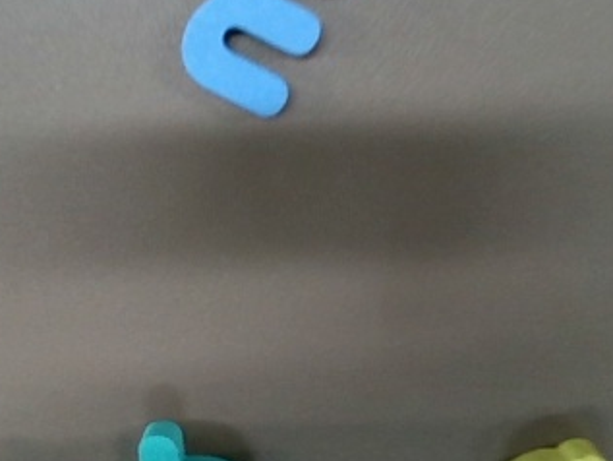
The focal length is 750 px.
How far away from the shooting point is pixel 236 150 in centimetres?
15.8

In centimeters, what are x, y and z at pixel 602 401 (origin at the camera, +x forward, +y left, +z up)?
(17.9, -6.7, -3.9)

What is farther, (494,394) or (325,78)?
(494,394)

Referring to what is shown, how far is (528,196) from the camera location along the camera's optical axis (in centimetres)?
16.5

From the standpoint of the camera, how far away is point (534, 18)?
0.155 m

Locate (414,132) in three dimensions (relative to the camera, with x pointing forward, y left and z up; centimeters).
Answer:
(16.0, -2.2, 2.0)

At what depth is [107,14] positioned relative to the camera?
0.149 metres

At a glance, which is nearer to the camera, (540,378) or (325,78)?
(325,78)

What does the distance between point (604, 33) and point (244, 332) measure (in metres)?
0.097

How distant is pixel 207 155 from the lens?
0.520 feet

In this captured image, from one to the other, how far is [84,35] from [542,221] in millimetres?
104

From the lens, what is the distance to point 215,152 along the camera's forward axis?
158mm

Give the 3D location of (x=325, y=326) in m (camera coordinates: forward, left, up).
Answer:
(0.170, -0.004, -0.022)

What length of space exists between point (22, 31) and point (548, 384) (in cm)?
13.9

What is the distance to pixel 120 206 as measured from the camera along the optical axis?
0.160m

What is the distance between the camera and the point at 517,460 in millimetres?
182

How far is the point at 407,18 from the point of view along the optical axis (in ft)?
0.503

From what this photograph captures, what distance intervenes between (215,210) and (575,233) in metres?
0.078

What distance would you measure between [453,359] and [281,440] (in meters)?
0.044

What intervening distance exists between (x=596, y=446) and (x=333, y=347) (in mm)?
67
